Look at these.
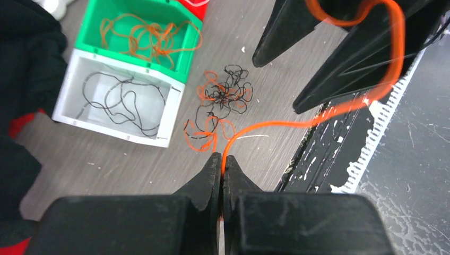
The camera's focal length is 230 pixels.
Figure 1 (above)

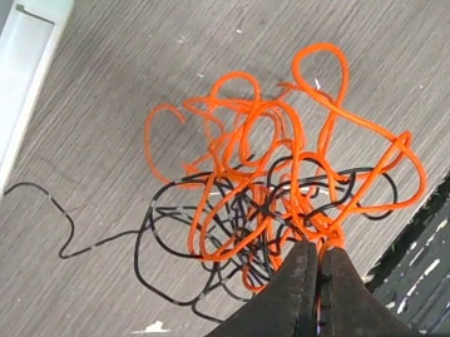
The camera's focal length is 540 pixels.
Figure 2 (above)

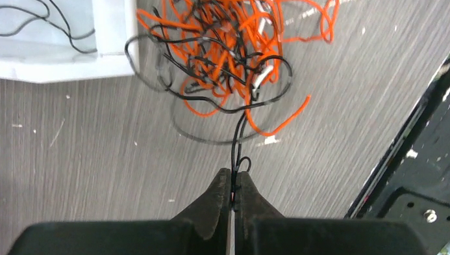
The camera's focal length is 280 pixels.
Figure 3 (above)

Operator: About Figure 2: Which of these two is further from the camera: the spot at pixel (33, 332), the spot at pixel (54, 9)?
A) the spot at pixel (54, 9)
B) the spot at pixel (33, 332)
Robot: B)
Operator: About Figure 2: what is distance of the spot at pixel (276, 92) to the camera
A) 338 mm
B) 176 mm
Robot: A)
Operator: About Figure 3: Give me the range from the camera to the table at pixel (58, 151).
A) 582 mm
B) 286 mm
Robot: B)
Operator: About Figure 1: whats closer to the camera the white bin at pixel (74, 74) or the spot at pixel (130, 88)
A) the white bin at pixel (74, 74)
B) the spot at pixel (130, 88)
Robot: A)
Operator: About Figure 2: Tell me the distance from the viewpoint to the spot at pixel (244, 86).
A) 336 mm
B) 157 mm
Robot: A)
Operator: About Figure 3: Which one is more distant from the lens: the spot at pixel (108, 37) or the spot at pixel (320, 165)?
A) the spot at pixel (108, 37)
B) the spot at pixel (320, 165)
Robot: B)
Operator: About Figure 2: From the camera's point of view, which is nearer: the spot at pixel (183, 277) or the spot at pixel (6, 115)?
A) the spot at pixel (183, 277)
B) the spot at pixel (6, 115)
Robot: B)
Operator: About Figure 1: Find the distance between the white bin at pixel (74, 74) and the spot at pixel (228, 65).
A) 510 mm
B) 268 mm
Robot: B)
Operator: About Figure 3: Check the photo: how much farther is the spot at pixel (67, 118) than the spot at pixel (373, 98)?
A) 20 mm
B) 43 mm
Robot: B)
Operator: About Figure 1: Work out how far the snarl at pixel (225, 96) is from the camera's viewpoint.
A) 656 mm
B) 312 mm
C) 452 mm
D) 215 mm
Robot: C)
